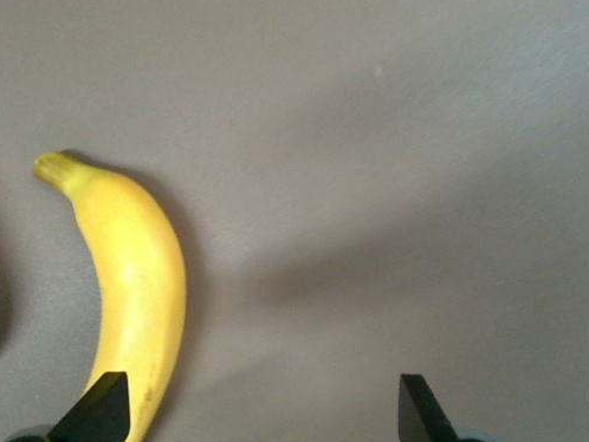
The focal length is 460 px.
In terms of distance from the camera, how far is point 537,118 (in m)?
0.23

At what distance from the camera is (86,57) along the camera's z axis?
0.761 feet

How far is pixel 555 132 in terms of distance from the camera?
231 millimetres

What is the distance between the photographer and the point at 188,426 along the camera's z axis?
0.24m

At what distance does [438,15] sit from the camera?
0.23 metres

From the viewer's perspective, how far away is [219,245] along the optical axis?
0.24 m

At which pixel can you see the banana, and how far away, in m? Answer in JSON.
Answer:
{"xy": [136, 279], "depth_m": 0.204}

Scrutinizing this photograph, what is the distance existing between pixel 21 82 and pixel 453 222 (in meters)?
0.23

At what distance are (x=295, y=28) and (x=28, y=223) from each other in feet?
0.56

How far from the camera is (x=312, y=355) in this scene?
0.24 metres

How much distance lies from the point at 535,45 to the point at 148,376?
24.6 cm

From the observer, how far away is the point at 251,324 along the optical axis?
240mm

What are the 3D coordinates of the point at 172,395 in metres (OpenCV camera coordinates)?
(-0.065, 0.093, 0.243)

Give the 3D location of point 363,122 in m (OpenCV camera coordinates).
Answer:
(0.035, -0.050, 0.232)

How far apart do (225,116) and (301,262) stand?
0.08 metres
